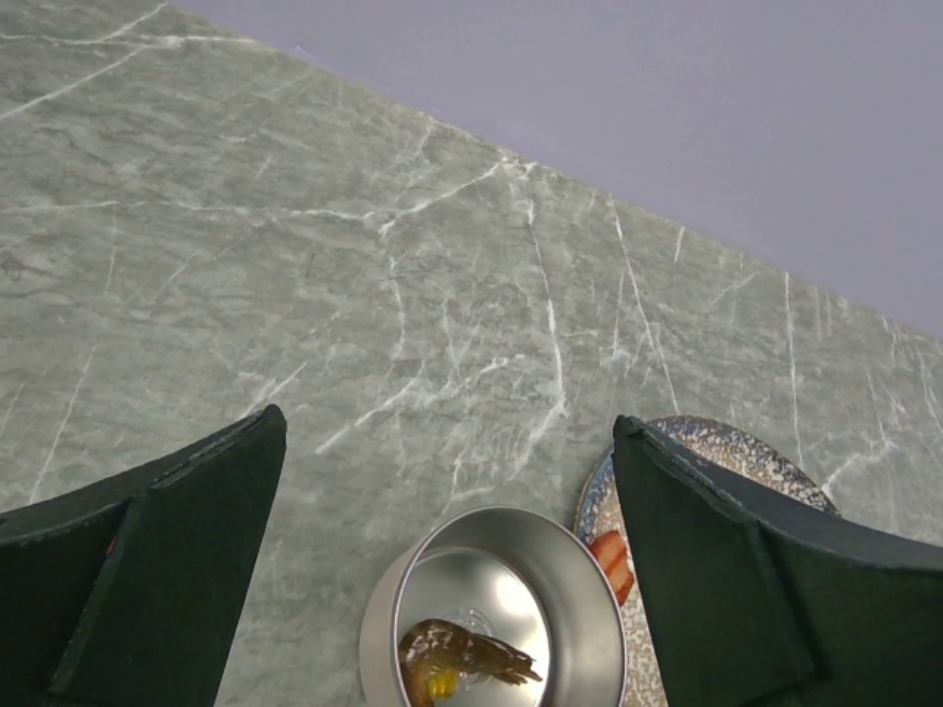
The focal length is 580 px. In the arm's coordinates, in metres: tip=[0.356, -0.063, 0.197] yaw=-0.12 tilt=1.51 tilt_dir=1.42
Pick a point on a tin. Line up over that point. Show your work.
Tin: pixel (494, 610)
Going straight down, the gripper lands at: (302, 584)
Offset right in the picture ≈ 0.102 m
Offset up in the picture ≈ -0.004 m
Picture right, in the arm's axes = (cos(yaw), sin(yaw)) = (cos(-0.12), sin(-0.12)) = (0.993, -0.120)
Picture up, in the arm's axes = (-sin(yaw), cos(yaw)) = (0.120, 0.993)
Move = offset right × picture right + offset up × picture up = 0.102 × (0.993, -0.120) + (-0.004) × (0.120, 0.993) = (0.101, -0.016) m
Target = tip + move = (0.356, -0.063) + (0.101, -0.016) = (0.457, -0.079) m
Distance to move = √(0.101² + (-0.016)²) = 0.102 m
Lined up already (within 0.02 m)? 0.102 ≥ 0.02, so no
